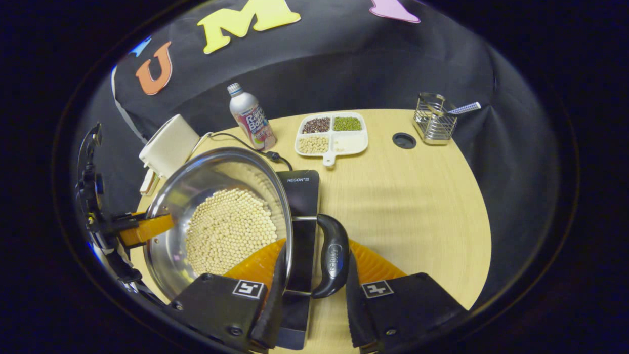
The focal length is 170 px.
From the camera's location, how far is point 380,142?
32.8cm

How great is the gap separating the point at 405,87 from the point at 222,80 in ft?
2.107

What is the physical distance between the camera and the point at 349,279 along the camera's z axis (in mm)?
80

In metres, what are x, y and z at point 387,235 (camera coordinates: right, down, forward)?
(0.108, 0.096, 0.210)

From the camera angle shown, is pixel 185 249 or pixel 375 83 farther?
pixel 375 83

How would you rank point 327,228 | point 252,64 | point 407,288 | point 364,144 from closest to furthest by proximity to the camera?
point 407,288 → point 327,228 → point 364,144 → point 252,64

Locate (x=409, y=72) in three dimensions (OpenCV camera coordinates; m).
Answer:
(0.302, -0.380, 0.354)

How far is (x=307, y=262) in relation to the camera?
0.544ft

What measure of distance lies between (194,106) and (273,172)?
2.316 ft

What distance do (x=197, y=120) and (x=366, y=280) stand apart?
2.844 ft

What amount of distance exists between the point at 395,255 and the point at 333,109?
543 mm

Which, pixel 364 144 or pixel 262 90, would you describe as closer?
pixel 364 144

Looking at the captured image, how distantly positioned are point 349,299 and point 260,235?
0.153m

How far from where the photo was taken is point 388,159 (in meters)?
0.295

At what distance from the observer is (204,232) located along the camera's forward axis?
20.4 cm

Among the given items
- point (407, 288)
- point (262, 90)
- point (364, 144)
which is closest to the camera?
point (407, 288)

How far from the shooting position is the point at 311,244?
179mm

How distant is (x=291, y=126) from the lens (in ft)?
1.432

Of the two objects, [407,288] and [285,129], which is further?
[285,129]

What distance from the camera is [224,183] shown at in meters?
0.233

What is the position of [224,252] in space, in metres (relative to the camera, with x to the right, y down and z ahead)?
(-0.122, 0.116, 0.177)

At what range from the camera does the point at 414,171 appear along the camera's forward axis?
0.867 feet

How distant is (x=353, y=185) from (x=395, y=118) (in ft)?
0.843
